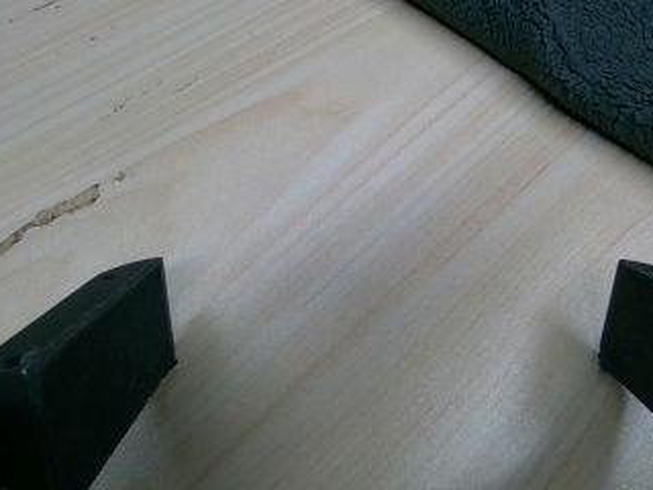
[request] Given 5 cm, is the spot at pixel (x=245, y=466) nearer the camera than that? Yes or no?
[reply] no
[request] When you look at this picture and think about how far things are from the camera, which would you say is nearer, the spot at pixel (x=105, y=346) or the spot at pixel (x=600, y=145)? Use a full sentence.
[reply] Comparing the spot at pixel (x=105, y=346) and the spot at pixel (x=600, y=145), the smaller distance from the camera belongs to the spot at pixel (x=105, y=346).
[request] depth check: the spot at pixel (x=129, y=215) vs the spot at pixel (x=531, y=460), which is farther
Use a full sentence.
[reply] As for the spot at pixel (x=129, y=215) and the spot at pixel (x=531, y=460), the farther away is the spot at pixel (x=129, y=215).
[request] What's the z-distance of the spot at pixel (x=196, y=290) from the camera (centimetres)? Use a full sentence.
[reply] The spot at pixel (x=196, y=290) appears at a camera distance of 10.5 cm.
[request] How far is the spot at pixel (x=313, y=397) from the spot at pixel (x=129, y=215) (centimetres)? Use a full sentence.
[reply] The actual distance between the spot at pixel (x=313, y=397) and the spot at pixel (x=129, y=215) is close to 6.6 cm.
